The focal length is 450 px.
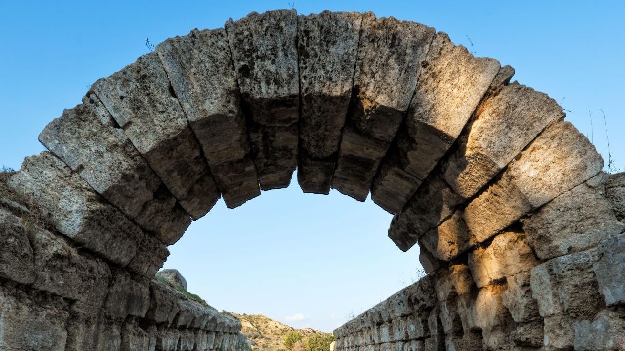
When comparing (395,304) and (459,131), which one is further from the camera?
(395,304)

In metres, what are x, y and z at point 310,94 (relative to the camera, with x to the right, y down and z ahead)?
(-0.01, -0.66, 3.70)

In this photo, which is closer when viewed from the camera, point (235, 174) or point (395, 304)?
point (235, 174)

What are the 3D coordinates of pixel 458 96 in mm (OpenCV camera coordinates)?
(1143, -622, 3555)

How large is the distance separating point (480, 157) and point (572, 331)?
1.34m

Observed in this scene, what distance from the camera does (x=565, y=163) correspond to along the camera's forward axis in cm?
323

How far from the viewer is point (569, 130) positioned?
327 cm

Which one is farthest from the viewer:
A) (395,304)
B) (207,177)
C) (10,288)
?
(395,304)

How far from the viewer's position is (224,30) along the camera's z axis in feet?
12.1

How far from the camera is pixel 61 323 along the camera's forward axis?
3326 mm

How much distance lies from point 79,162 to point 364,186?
2.81 metres

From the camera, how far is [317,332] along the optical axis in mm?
27922

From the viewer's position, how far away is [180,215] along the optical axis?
4.71m

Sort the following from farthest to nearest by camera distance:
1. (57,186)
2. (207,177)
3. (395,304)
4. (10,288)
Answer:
(395,304) → (207,177) → (57,186) → (10,288)

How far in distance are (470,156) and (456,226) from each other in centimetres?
96

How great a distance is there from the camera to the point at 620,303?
260 centimetres

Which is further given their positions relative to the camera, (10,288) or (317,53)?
(317,53)

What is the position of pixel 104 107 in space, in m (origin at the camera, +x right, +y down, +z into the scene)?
(-1.66, -0.55, 3.62)

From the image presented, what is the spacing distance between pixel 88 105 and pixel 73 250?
115 centimetres

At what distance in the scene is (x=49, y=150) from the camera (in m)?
3.57

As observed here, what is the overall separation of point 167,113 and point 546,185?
9.56 feet

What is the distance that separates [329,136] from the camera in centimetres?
420

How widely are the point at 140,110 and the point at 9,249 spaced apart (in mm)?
1359
